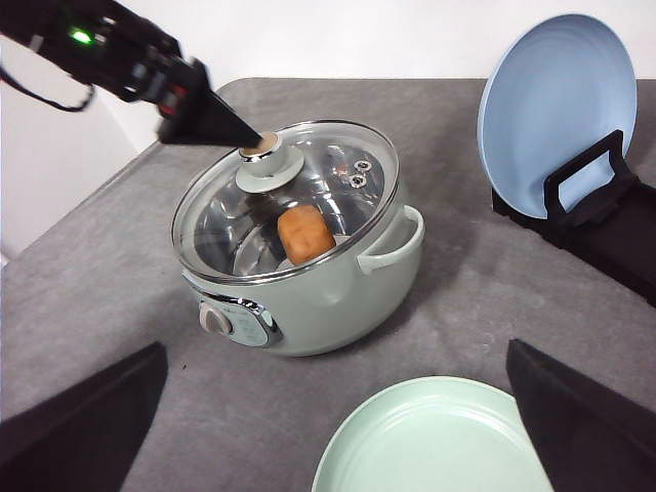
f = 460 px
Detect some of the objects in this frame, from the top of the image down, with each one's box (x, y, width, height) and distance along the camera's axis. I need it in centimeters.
1. blue plate: [478, 14, 159, 204]; 48.8 cm
2. black dish rack: [492, 130, 164, 176]; 48.0 cm
3. orange food block: [278, 205, 57, 60]; 47.2 cm
4. light green plate: [313, 376, 239, 116]; 38.6 cm

